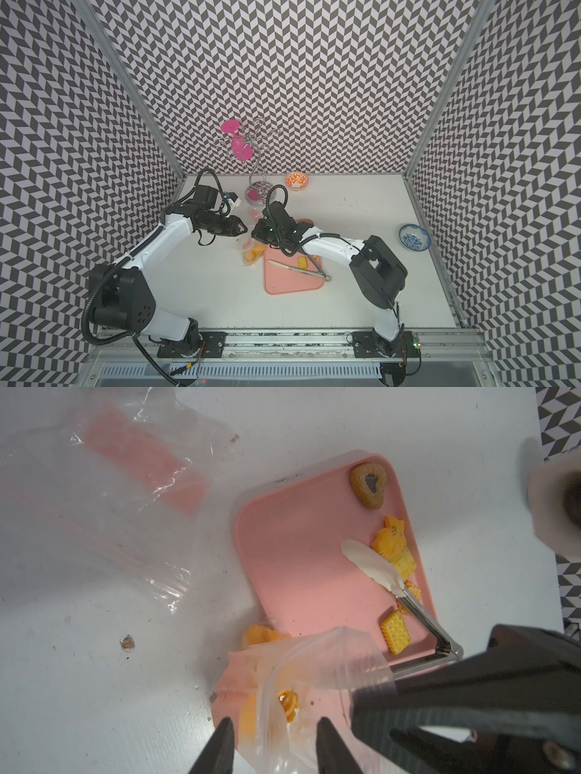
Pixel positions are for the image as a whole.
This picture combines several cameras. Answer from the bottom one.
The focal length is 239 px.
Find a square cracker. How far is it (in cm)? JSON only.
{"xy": [395, 636], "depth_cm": 28.7}
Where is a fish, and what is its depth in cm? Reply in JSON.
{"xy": [390, 539], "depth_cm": 26.4}
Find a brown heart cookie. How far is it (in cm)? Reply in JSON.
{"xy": [367, 486], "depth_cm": 23.9}
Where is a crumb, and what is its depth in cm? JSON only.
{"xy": [127, 643], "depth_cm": 15.6}
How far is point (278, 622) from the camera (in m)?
0.21
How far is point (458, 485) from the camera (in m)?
0.34
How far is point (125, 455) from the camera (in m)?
0.14
